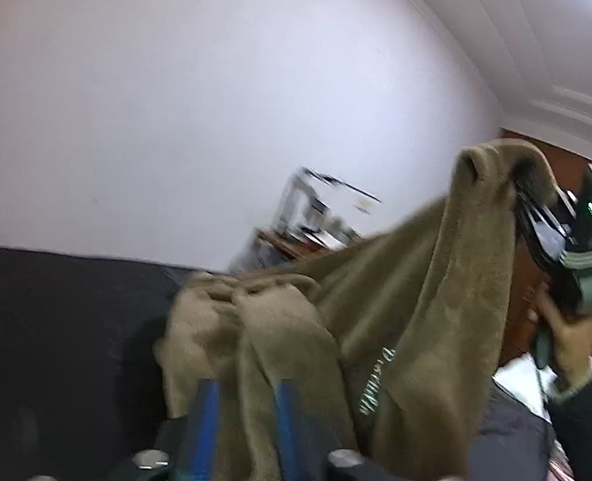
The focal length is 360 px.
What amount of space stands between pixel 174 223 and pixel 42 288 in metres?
1.400

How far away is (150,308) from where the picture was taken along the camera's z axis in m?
0.474

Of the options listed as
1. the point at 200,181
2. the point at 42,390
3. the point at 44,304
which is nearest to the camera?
the point at 42,390

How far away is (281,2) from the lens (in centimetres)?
167.5

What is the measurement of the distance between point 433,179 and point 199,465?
3.106 metres

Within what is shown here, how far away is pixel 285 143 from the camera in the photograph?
199.4 cm

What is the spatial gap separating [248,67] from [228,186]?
2.102 ft

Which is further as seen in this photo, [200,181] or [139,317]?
[200,181]

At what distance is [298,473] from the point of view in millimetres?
76

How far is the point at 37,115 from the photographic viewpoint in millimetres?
1223

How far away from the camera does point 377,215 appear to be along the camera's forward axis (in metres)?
2.611

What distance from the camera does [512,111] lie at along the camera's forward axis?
339.5 centimetres

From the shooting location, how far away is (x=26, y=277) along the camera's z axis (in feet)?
1.318

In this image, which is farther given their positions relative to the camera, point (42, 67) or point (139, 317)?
point (42, 67)

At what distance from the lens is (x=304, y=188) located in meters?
2.143

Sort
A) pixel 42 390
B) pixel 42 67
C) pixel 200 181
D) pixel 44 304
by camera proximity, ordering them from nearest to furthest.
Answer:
1. pixel 42 390
2. pixel 44 304
3. pixel 42 67
4. pixel 200 181

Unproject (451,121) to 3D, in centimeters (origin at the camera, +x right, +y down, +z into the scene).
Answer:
(133.6, -104.2, 282.5)

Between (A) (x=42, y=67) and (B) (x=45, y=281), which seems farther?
(A) (x=42, y=67)

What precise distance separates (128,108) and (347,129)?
4.263 ft

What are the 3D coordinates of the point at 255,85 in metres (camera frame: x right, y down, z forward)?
(-0.187, -0.811, 1.774)

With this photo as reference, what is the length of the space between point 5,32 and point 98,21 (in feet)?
1.405

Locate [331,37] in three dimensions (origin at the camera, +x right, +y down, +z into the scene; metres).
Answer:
(0.238, -1.198, 1.920)

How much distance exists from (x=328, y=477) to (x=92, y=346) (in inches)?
13.79
